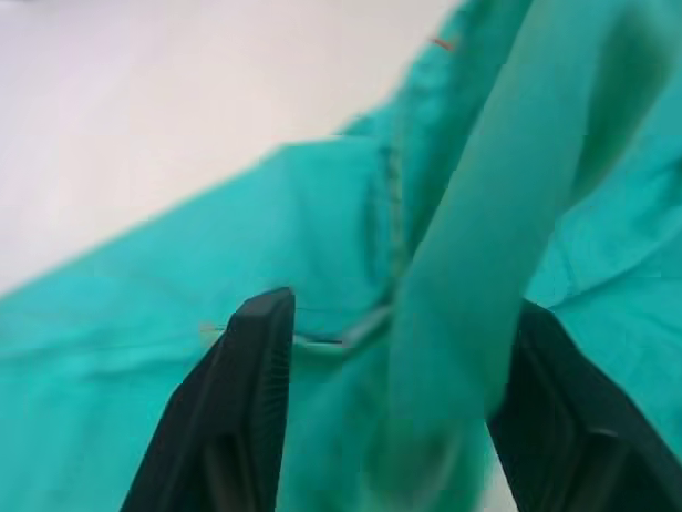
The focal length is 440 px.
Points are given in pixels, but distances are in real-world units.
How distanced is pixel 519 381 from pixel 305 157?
136 mm

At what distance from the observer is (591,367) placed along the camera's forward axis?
6.8cm

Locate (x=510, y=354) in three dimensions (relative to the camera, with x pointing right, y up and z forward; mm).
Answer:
(29, -17, 74)

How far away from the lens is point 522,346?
71 millimetres

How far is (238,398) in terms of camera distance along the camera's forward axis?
6.4cm

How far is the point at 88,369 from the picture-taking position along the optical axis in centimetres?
16.8

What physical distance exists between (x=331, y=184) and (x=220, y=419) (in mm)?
123

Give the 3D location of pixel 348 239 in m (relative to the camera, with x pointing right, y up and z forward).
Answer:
(0.003, 0.006, 0.161)

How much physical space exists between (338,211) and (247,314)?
92 mm

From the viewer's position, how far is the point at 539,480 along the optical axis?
0.07 metres

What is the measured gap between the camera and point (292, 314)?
0.09 metres

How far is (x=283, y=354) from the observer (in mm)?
85

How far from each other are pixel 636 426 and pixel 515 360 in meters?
0.02

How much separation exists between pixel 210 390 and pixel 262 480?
0.02 metres

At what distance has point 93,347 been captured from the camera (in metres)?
0.17

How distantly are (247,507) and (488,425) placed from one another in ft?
0.14

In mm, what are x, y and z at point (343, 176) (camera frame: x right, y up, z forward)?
(1, 31, 174)

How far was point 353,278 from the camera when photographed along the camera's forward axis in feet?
0.50
